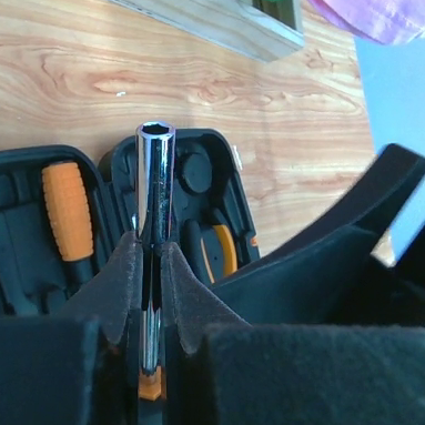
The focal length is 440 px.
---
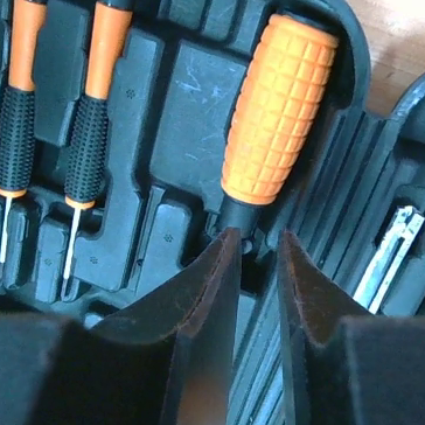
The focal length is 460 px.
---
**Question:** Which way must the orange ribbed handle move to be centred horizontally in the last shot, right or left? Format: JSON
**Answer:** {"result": "left"}

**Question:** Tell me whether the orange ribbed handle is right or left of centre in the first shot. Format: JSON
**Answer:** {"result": "left"}

